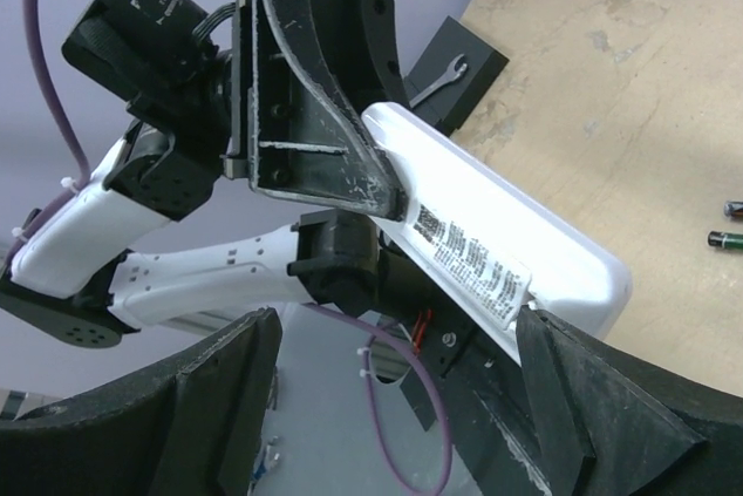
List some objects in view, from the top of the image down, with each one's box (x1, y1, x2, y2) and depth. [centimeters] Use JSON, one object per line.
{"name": "black box", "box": [404, 16, 509, 136], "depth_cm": 60.7}
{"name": "metal wrench", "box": [409, 54, 468, 109], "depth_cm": 61.4}

